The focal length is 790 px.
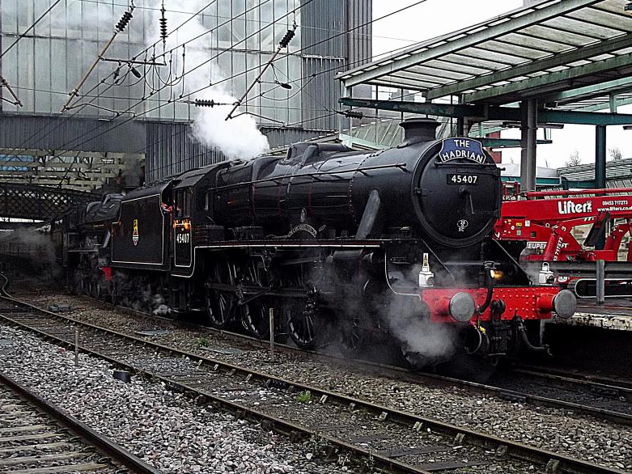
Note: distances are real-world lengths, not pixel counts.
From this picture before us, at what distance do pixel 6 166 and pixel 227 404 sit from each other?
3734 cm

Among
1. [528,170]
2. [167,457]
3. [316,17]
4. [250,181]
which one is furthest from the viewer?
[316,17]

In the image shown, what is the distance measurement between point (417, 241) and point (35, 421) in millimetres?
5210

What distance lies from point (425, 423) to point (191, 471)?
2.37m

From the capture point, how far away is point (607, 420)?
7907 millimetres

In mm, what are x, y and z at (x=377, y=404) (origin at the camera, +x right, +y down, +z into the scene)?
(662, 1798, 8521)

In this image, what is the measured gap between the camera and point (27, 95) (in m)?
31.7

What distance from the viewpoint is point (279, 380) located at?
966 cm

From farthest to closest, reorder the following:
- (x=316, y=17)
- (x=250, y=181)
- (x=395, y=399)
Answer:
(x=316, y=17), (x=250, y=181), (x=395, y=399)

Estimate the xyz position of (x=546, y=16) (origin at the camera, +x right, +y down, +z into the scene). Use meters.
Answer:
(3.84, -3.67, 13.19)

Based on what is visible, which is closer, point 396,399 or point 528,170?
point 396,399

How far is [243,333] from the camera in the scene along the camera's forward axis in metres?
15.0

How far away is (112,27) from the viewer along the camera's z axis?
32.3 metres

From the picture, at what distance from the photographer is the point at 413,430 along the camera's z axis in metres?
7.45

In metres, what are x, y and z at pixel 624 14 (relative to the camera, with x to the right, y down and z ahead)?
(5.12, -3.70, 13.16)

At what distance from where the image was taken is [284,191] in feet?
42.1

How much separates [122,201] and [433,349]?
12139 millimetres

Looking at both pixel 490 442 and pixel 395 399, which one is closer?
pixel 490 442

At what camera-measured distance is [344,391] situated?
9.44 m

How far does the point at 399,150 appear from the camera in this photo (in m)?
10.9

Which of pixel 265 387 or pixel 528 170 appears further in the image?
pixel 528 170

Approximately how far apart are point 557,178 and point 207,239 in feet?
74.4

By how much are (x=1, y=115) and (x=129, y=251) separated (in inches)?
574
